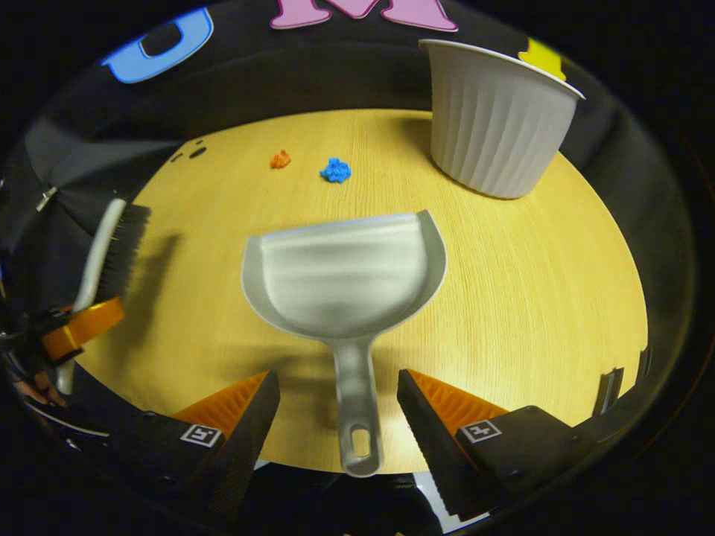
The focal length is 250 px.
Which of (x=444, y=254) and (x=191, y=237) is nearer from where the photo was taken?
(x=444, y=254)

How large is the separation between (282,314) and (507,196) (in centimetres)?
34.5

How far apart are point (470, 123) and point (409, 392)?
1.021ft

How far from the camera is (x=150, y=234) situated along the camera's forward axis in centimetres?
31.4

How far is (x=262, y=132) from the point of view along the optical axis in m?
0.449

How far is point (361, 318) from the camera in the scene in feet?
0.720

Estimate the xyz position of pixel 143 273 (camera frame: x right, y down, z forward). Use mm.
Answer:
(-342, 7, 267)

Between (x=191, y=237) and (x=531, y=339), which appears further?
(x=191, y=237)

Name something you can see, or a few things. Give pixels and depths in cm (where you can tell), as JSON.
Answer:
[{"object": "grey dustpan", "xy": [345, 275], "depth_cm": 24.4}, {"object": "broom", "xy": [114, 249]}, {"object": "white ribbed bin", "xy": [497, 118]}, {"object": "orange scrap", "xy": [279, 158], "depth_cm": 34.9}, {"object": "blue scrap", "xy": [335, 170], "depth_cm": 31.2}]

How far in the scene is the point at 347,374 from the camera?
14.9 cm

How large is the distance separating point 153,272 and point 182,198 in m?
0.193

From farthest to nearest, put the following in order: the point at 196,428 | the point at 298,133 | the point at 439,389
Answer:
the point at 298,133 → the point at 439,389 → the point at 196,428

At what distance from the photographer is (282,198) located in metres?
0.317

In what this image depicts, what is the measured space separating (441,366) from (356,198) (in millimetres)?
249

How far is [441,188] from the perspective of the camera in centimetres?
30.8

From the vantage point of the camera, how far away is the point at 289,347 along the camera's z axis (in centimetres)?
20.9

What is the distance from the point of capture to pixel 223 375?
19.3 cm

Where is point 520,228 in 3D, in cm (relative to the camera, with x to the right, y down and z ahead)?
(22.3, -6.1, 26.5)
